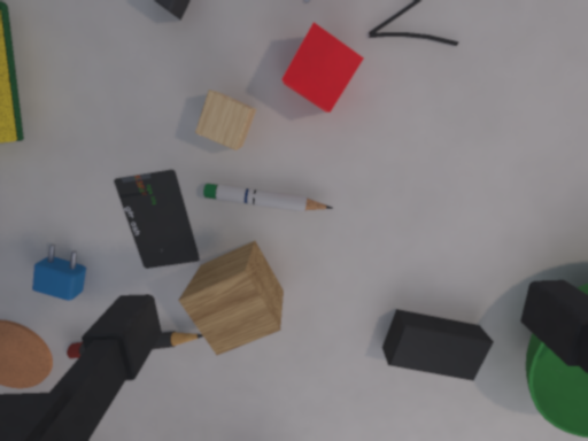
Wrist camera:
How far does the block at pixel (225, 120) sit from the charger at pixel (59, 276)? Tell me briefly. Around 8.0 in.
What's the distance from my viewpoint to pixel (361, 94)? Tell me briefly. 9.5 in from the camera.
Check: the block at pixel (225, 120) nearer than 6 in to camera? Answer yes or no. No.
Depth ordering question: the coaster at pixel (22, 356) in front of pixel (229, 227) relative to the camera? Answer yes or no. No.
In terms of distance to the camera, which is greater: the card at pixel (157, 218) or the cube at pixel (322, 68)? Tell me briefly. Farther: the card
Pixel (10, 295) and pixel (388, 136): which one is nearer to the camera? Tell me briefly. Should be pixel (388, 136).
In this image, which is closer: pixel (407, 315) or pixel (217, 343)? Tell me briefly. Going with pixel (217, 343).
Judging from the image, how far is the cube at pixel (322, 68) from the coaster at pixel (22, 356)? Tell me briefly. roughly 15.7 in
